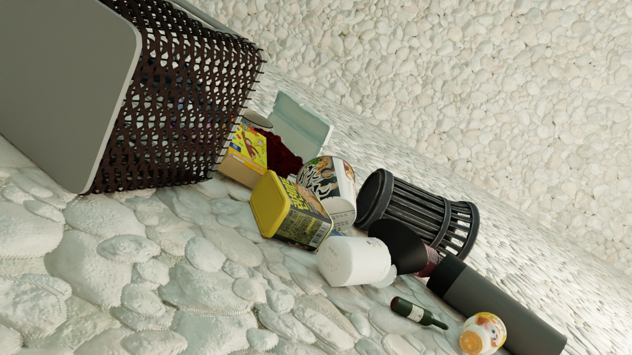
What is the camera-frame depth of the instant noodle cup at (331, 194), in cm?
88.6
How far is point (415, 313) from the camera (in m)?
0.715
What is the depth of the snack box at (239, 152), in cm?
87.4
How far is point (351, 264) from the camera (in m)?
0.691
